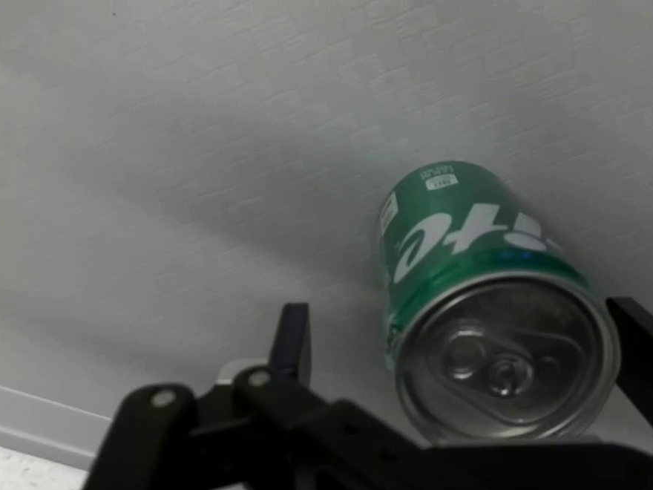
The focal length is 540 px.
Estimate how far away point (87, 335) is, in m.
0.245
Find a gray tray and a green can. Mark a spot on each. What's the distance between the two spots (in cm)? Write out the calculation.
Gray tray: pixel (168, 145), depth ≈ 21.1 cm
Green can: pixel (501, 342), depth ≈ 12.8 cm
Difference in the image plane ≈ 12.5 cm
Depth difference = 21.1 - 12.8 = 8.3 cm
Total distance = √(difference in the image plane² + depth difference²) = √(12.5² + 8.3²) = 15.0 cm
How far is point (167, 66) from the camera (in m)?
0.200
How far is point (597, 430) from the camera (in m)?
0.272
